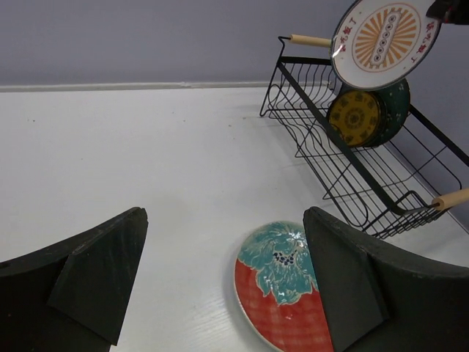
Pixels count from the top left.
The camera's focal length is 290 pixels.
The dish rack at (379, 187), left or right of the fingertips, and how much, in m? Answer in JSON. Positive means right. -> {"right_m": 0.230}
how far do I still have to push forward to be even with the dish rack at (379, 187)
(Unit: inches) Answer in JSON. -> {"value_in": 7.4}
